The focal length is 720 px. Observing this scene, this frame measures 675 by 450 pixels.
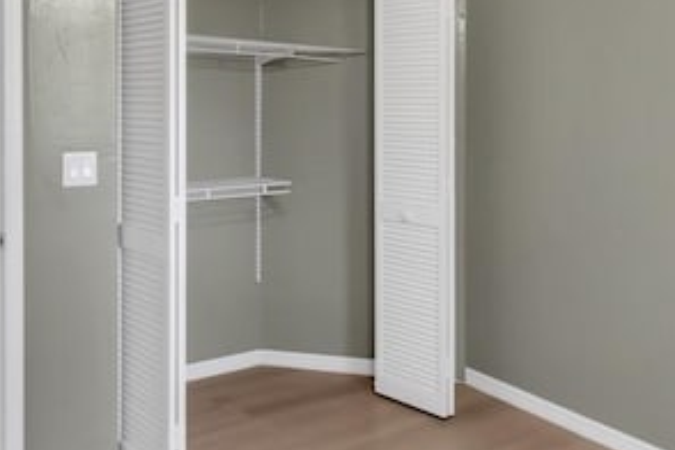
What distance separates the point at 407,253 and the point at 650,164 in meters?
1.13

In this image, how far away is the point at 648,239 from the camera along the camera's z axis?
315 centimetres

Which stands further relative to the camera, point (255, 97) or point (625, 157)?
point (255, 97)

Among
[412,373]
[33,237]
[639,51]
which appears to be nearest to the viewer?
[33,237]

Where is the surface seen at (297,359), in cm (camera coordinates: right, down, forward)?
(-24, 73, 414)

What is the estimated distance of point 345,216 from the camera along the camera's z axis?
3994 millimetres

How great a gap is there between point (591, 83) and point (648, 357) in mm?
1157

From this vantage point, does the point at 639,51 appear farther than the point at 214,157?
No

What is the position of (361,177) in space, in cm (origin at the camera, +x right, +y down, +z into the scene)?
(12, -26, 393)

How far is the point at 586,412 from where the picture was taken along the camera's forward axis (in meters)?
3.46

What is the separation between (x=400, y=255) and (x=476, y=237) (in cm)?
46

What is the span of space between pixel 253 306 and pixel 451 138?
1496 mm

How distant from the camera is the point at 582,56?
3274 millimetres

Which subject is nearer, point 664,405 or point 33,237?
point 33,237

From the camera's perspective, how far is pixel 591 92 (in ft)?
10.7

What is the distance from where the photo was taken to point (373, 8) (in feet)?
12.4

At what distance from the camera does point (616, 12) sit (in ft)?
10.2

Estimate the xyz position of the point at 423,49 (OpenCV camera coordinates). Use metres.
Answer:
(0.39, -0.83, 3.36)

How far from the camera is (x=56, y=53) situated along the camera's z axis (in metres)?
2.51

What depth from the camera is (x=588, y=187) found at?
131 inches

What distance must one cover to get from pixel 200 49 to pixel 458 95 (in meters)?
1.36

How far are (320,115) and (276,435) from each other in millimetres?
1646

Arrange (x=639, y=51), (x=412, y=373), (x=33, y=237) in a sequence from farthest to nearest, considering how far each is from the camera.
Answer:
(x=412, y=373) > (x=639, y=51) > (x=33, y=237)
